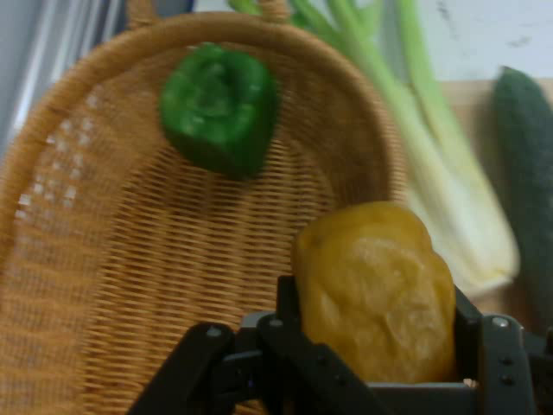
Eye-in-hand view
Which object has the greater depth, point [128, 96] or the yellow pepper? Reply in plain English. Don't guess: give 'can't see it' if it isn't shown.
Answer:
Point [128, 96] is the more distant one.
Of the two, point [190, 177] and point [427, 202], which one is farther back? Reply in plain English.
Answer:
Looks like point [190, 177].
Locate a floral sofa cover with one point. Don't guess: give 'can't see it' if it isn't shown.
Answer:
can't see it
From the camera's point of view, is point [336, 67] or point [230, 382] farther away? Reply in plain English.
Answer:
It would be point [336, 67].
